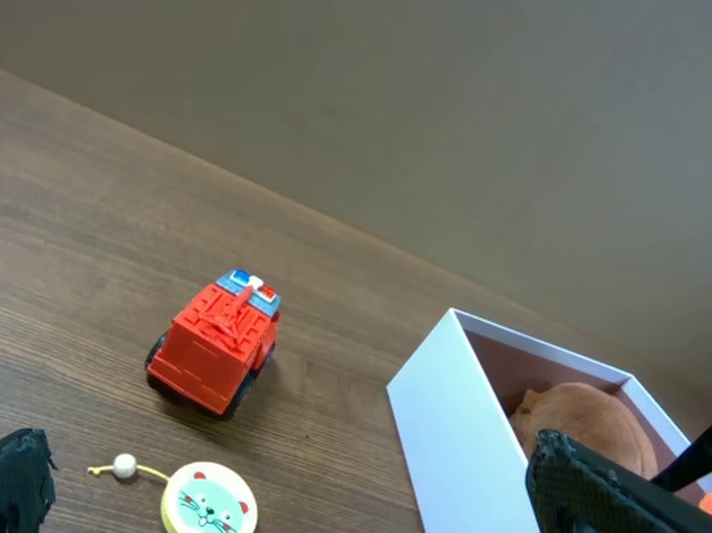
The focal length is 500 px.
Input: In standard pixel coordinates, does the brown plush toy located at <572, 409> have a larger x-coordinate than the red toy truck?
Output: yes
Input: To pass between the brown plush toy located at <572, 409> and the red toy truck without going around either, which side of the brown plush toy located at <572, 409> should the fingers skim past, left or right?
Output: left
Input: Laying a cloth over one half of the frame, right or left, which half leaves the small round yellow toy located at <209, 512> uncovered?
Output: right
